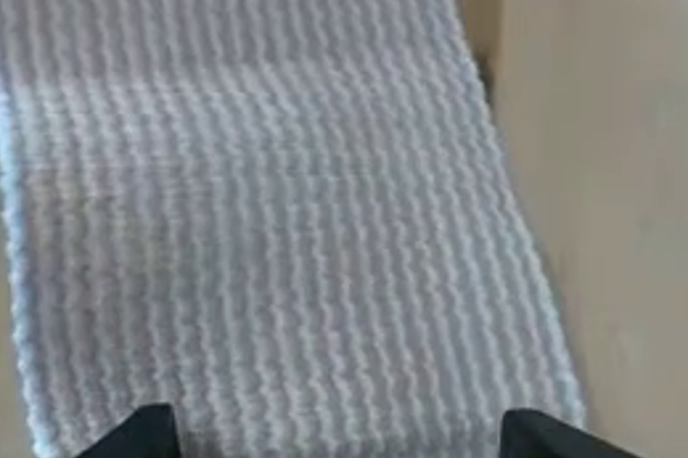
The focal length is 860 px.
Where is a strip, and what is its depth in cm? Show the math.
Location: (276, 271)
Edges: (15, 325), (535, 259)
Apparent span = √((535 - 15)² + (325 - 259)²) = 524 px
True span ≈ 6.9 cm
Distance from the camera = focal length · true span / apparent span = 860 · 6.9 / 524 = 11.3 cm
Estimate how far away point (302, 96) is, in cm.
11.8
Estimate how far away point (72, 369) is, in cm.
10.2
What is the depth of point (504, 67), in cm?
12.6
